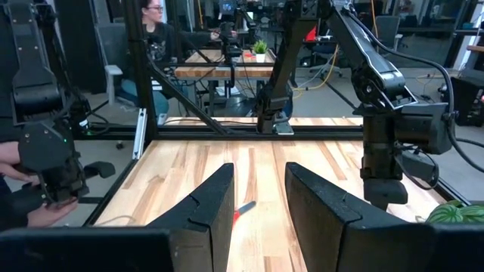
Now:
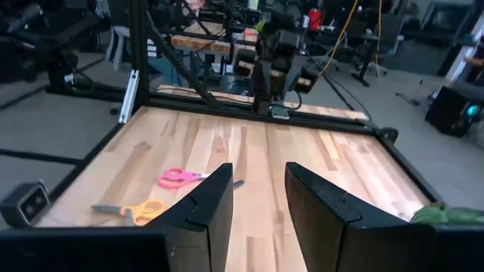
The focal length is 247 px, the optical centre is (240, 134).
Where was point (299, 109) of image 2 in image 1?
[302, 123]
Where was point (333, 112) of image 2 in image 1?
[337, 121]
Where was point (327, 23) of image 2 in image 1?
[323, 34]
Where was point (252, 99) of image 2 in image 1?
[256, 119]
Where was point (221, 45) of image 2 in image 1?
[222, 70]
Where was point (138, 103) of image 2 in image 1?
[149, 139]
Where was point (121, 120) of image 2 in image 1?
[134, 157]
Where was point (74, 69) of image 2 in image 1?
[87, 113]
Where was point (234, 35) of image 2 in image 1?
[233, 59]
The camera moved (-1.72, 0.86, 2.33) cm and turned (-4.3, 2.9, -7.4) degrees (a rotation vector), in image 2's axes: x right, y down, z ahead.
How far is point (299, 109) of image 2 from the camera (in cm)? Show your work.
Match in image 1: (302, 123)
Lens distortion: small
Without the rotation = (302, 123) rotated by (4.3, -2.9, 7.4) degrees = (291, 112)
Disparity in x = 291 - 299 = -8 px, too small to triangulate
Estimated depth ≈ 85.0 cm
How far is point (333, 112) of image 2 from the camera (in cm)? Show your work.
Match in image 1: (337, 121)
Lens distortion: small
Without the rotation = (337, 121) rotated by (4.3, -2.9, 7.4) degrees = (325, 114)
Disparity in x = 325 - 333 = -8 px, too small to triangulate
Estimated depth ≈ 88.1 cm
